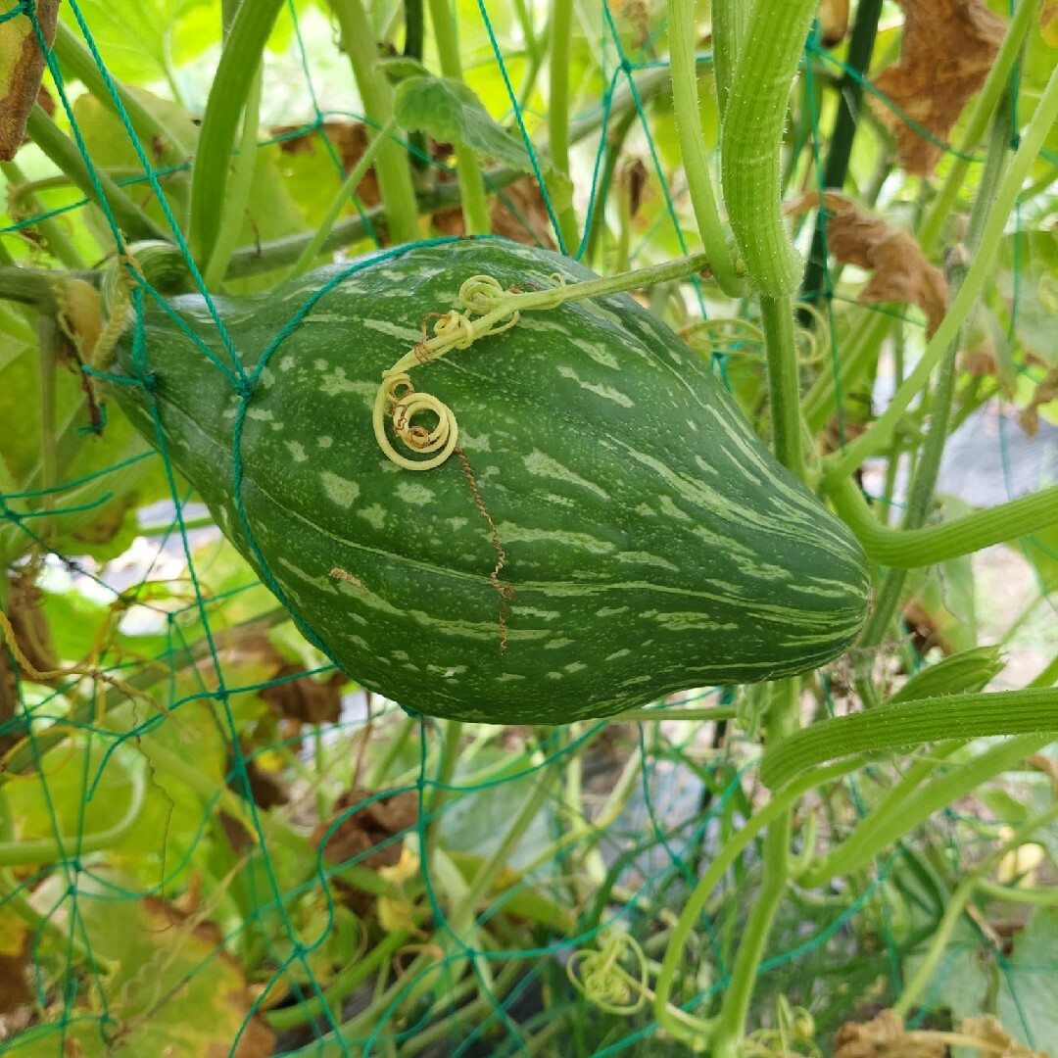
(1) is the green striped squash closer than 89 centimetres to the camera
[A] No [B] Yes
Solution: B
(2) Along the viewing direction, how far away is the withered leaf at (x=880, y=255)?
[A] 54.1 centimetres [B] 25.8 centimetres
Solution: A
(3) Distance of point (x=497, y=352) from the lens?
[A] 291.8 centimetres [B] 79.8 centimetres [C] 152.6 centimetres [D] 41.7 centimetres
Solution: D
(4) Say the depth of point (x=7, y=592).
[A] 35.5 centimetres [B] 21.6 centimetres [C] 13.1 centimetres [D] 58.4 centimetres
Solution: D
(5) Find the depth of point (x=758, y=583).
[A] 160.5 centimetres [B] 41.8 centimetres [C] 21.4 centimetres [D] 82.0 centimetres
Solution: B
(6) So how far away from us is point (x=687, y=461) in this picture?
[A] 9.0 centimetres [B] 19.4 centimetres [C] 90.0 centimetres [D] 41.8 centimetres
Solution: D
